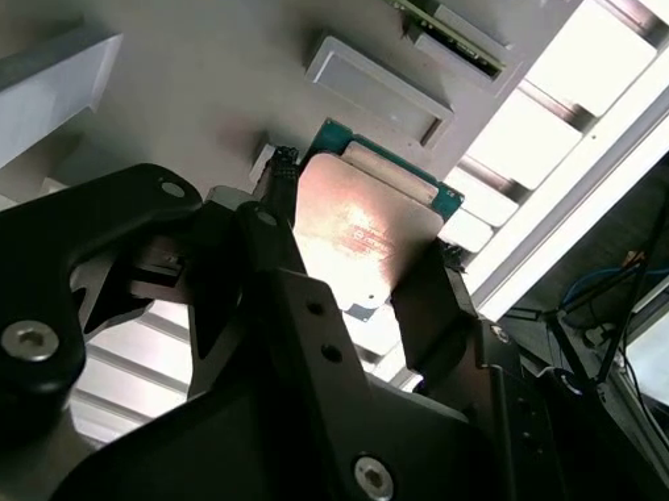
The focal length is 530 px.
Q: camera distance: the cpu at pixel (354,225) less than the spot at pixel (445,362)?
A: nope
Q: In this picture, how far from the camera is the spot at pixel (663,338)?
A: 1.207 m
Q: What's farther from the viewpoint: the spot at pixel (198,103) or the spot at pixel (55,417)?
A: the spot at pixel (198,103)
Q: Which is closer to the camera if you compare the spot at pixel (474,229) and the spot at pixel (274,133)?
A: the spot at pixel (274,133)
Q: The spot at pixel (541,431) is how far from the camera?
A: 0.088 m
